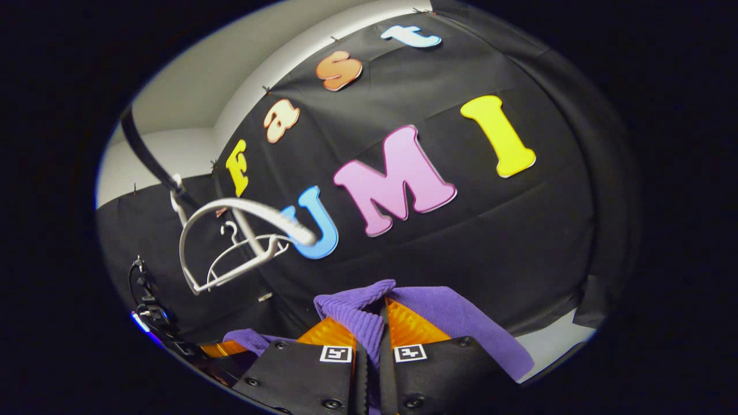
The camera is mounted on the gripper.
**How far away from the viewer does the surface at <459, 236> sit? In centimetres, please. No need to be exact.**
49

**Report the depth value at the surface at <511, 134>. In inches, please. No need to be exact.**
14

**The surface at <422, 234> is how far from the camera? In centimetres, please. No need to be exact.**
54

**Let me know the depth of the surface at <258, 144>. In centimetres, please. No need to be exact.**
77

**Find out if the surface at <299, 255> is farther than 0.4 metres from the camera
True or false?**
true

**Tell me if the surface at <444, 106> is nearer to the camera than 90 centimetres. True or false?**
true

